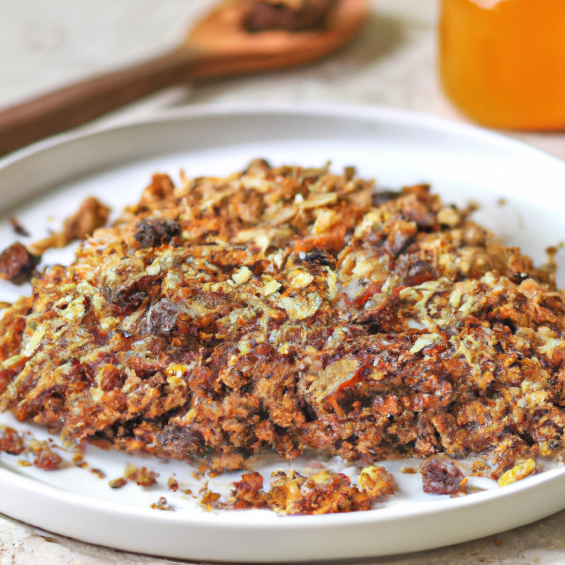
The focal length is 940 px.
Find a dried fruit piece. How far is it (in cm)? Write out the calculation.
Location: (442, 475)
Opposite edges: (421, 464), (465, 489)
Apparent size = sqrt((465 - 421)^2 + (489 - 464)^2) = 51 px
Physical size ≈ 1.5 cm
Depth = focal length * physical size / apparent size = 940 * 1.5 / 51 = 27.6 cm
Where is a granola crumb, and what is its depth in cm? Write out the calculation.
Location: (140, 475)
Opposite edges: (123, 470), (156, 480)
Apparent size = sqrt((156 - 123)^2 + (480 - 470)^2) = 34 px
Physical size ≈ 1.0 cm
Depth = focal length * physical size / apparent size = 940 * 1.0 / 34 = 27.6 cm
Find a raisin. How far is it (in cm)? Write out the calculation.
Location: (156, 232)
Opposite edges: (133, 236), (180, 228)
Apparent size = sqrt((180 - 133)^2 + (236 - 228)^2) = 48 px
Physical size ≈ 1.6 cm
Depth = focal length * physical size / apparent size = 940 * 1.6 / 48 = 31.3 cm
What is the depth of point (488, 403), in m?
0.271
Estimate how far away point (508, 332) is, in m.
0.280
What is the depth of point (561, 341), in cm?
27.9
